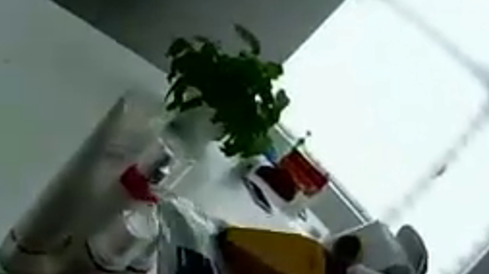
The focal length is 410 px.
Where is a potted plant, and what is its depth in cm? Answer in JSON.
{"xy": [223, 97], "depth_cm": 103.9}
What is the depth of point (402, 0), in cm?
240.9
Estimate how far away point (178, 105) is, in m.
1.100
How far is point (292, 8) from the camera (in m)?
2.696
